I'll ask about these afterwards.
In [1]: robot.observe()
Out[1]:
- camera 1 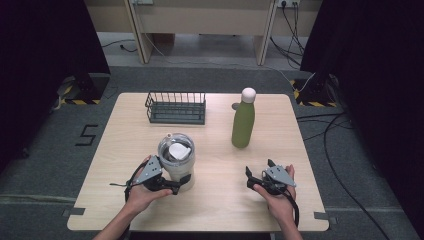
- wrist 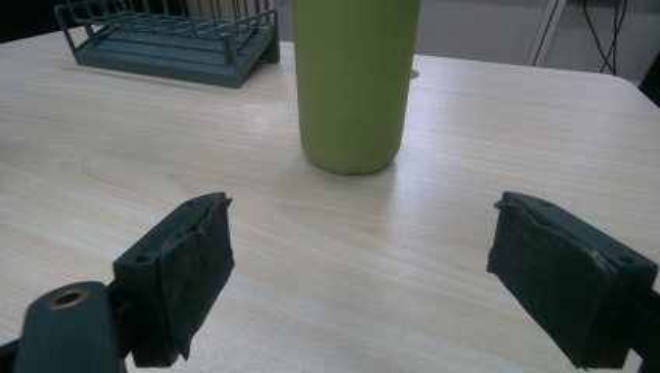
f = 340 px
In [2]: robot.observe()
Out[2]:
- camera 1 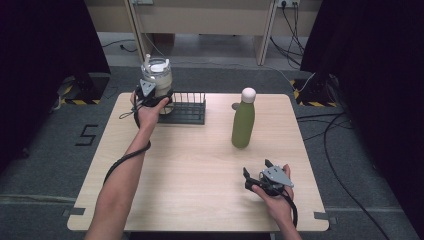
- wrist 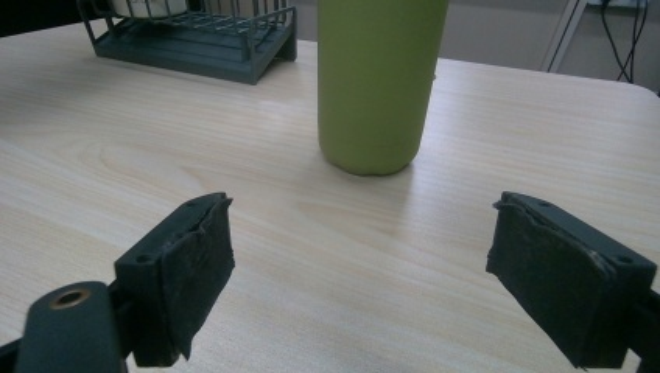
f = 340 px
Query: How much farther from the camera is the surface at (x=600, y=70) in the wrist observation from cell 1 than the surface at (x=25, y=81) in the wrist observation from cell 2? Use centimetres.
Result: 96.3 centimeters
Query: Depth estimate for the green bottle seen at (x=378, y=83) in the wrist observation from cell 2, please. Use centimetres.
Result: about 18.3 centimeters
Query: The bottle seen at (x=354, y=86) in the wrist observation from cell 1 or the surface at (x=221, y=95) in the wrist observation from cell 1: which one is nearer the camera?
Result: the bottle seen at (x=354, y=86) in the wrist observation from cell 1
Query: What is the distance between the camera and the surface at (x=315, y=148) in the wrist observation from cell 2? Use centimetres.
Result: about 25.2 centimeters
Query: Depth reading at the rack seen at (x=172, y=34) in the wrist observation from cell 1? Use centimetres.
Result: about 40.0 centimeters
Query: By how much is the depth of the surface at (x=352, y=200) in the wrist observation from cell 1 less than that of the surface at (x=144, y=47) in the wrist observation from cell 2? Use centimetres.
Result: 18.4 centimeters
